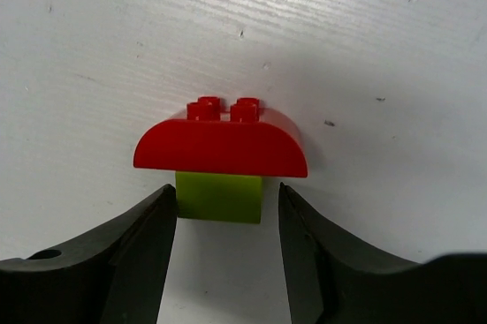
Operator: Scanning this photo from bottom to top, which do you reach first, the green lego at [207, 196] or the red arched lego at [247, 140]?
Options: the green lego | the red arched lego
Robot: the green lego
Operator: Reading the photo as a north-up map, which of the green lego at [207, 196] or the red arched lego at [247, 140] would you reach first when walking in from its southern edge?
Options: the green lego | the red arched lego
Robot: the green lego
